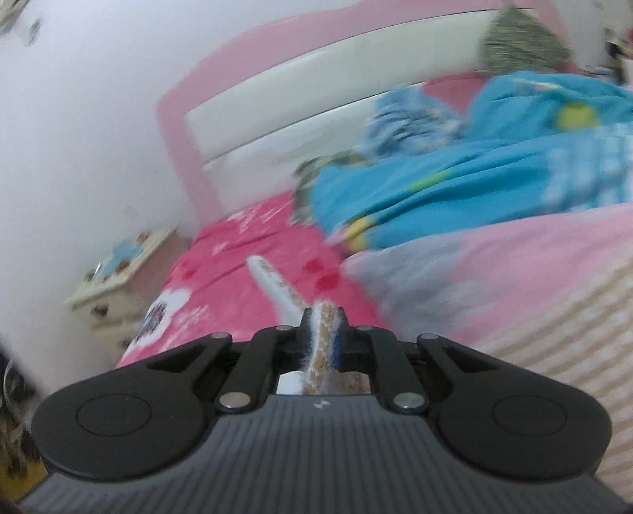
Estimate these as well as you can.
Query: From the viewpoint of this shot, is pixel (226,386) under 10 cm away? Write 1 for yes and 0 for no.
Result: 1
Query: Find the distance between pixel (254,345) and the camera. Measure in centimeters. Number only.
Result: 8.5
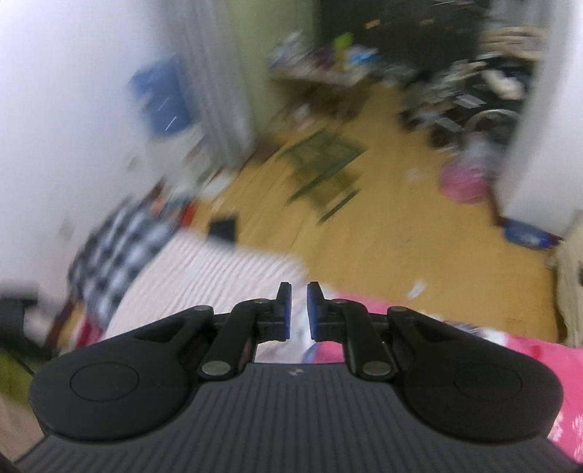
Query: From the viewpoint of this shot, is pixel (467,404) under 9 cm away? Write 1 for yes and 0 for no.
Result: 1
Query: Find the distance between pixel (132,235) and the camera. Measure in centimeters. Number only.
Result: 42.5
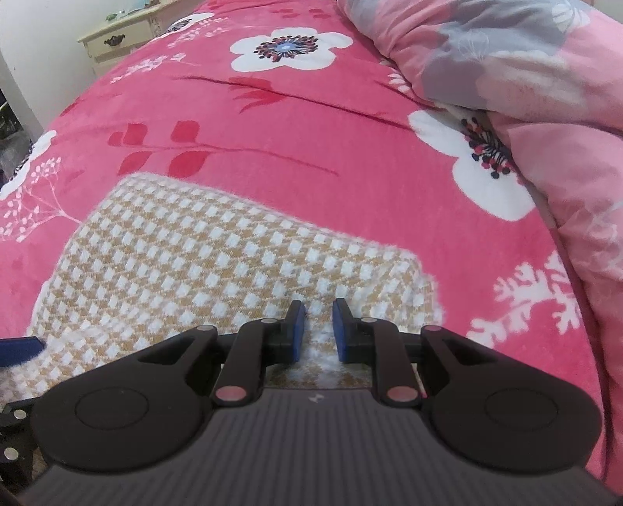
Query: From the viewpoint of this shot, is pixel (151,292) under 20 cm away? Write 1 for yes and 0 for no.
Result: 1
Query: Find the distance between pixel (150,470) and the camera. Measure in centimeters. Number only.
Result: 3.6
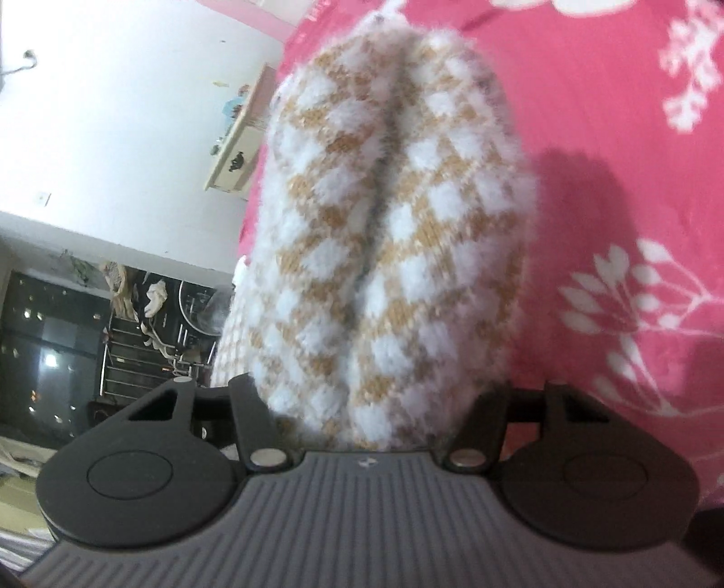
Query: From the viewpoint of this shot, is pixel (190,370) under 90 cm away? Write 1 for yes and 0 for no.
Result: 0
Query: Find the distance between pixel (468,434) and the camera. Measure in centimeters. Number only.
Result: 6.6
